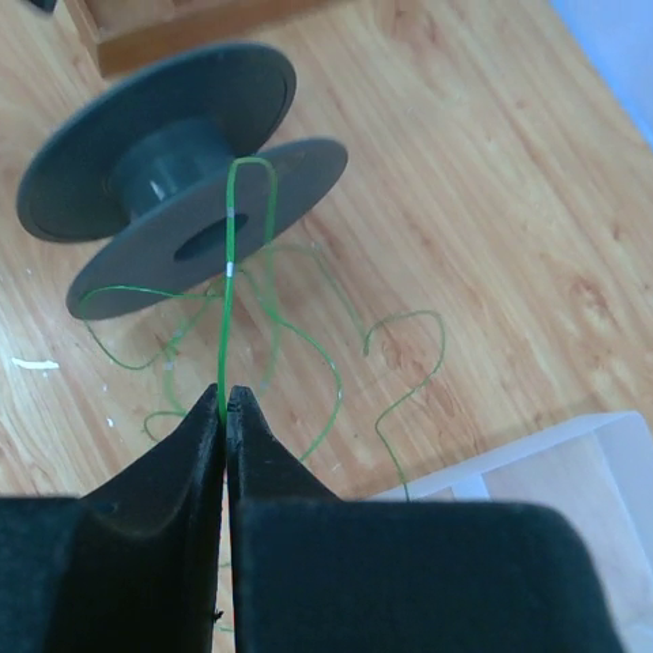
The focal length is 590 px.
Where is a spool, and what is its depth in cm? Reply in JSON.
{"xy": [125, 177], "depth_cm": 35.3}
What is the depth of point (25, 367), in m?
0.441
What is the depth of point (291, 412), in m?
0.464
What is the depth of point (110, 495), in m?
0.080
